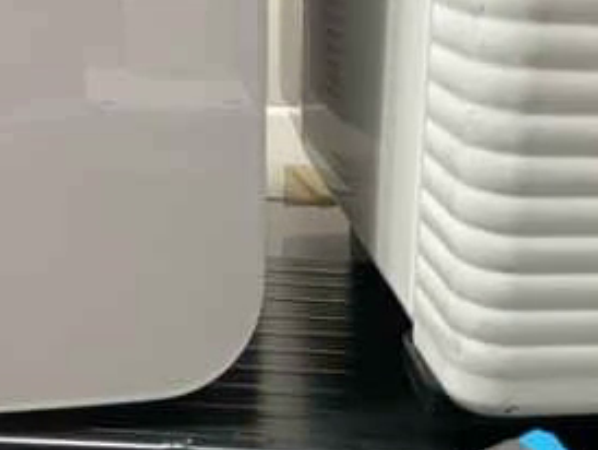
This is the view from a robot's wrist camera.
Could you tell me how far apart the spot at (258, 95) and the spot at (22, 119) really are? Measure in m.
0.060 meters
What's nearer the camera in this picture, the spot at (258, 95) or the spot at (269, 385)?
the spot at (258, 95)
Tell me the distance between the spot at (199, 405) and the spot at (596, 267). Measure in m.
0.144 meters
